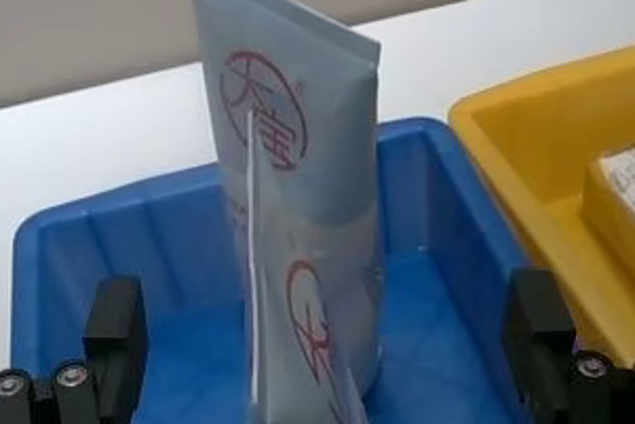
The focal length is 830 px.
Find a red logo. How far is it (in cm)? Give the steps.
Pixel: (252, 85)
Opposite edges: (234, 52), (292, 168)
Size in pixels = √((292 − 234)² + (168 − 52)²) = 130 px
Real size ≈ 3.7 cm
Depth = focal length × real size ÷ size in pixels = 830 × 3.7 ÷ 130 = 23.6 cm
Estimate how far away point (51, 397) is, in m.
0.15
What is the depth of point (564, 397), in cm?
15.4
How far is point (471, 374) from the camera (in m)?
0.33
